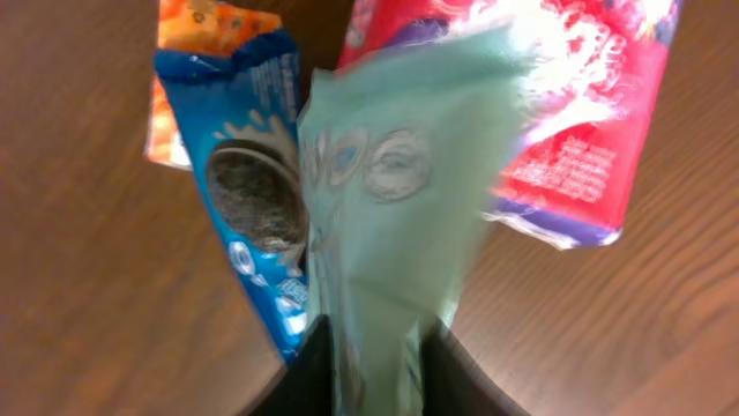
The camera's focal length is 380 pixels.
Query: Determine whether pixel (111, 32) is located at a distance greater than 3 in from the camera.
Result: Yes
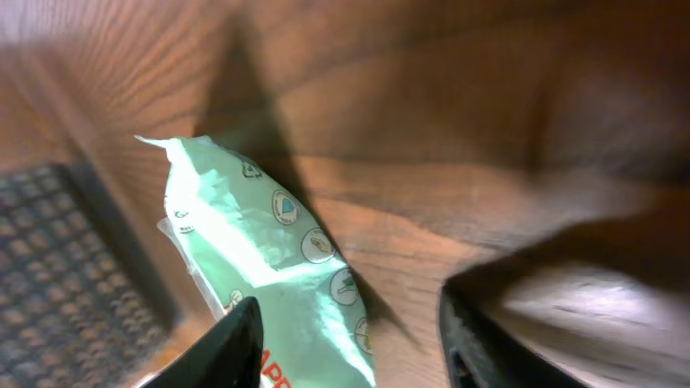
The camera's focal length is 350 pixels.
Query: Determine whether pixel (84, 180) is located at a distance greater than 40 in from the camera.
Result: No
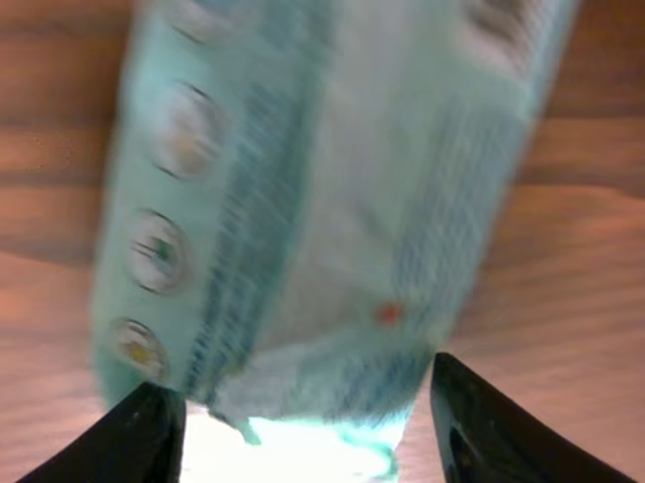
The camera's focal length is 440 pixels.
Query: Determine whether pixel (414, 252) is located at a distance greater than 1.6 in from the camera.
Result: Yes
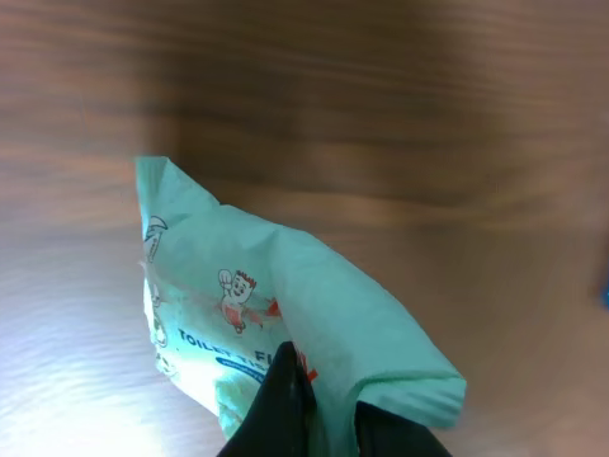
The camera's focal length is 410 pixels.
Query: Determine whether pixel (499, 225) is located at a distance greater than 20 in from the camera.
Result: No
